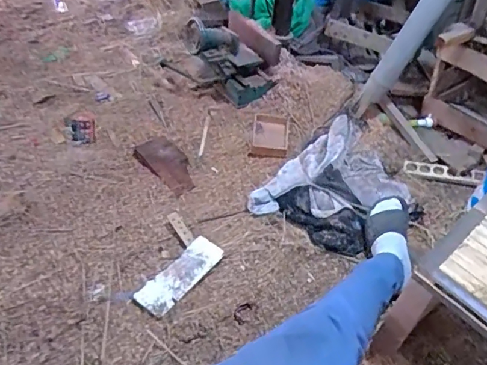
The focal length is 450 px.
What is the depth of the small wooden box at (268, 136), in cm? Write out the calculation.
Opposite edges: (268, 114), (268, 156)
Real span ≈ 13.8 cm
Apparent span = 156 − 114 = 42 px
Distance = focal length × real span / apparent span = 450 × 13.8 / 42 = 147.9 cm
